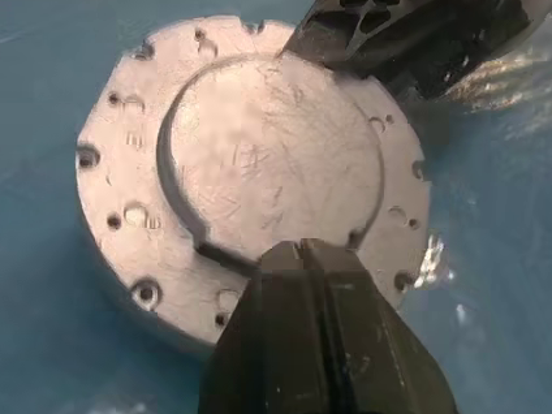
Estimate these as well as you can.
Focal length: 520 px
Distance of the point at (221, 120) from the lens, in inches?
Approx. 4.9 inches
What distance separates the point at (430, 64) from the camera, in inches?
Approx. 7.2 inches
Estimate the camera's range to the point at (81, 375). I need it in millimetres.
Approx. 127 millimetres
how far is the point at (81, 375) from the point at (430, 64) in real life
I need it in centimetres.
Approx. 15.0 centimetres
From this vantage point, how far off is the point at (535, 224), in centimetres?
Approx. 20.3 centimetres
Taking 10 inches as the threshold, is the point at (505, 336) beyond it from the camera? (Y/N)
N
